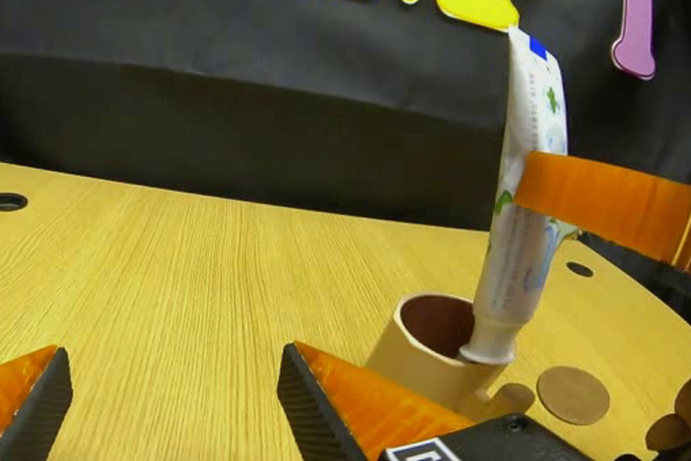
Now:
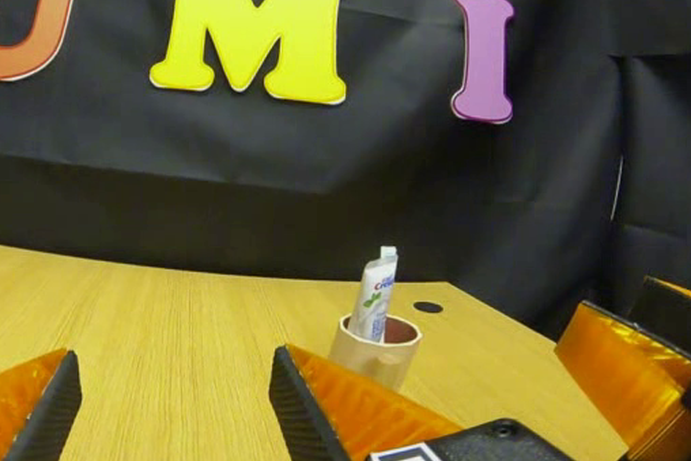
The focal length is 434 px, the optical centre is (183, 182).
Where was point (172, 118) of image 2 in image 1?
[330, 28]
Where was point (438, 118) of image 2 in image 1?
[600, 65]
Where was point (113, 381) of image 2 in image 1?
hidden
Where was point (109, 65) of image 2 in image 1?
out of view
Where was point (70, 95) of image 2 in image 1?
out of view
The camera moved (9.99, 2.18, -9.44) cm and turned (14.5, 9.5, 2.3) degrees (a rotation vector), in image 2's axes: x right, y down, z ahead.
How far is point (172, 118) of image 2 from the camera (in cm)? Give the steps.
In image 1: (330, 28)
Lens distortion: too large to triangulate
Depth ≈ 62.6 cm
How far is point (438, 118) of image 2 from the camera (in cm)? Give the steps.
In image 1: (600, 65)
Lens distortion: too large to triangulate
Depth ≈ 62.0 cm
